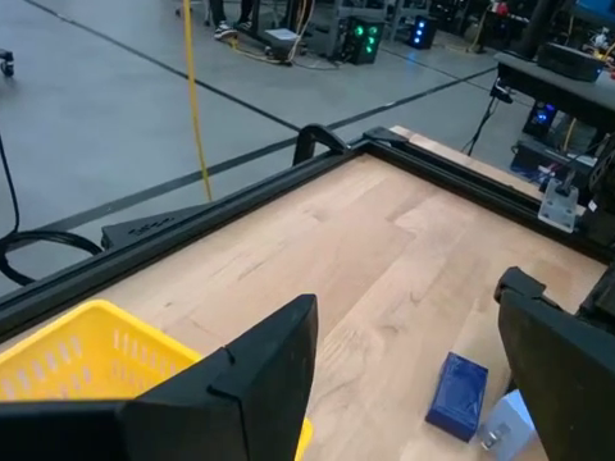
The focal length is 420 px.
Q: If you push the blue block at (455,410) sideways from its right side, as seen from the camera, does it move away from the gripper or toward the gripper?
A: toward the gripper
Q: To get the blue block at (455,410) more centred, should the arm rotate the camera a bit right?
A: yes
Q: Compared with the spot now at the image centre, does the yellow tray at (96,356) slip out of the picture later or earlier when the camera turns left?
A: later
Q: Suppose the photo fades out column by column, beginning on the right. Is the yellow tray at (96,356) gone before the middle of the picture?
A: no
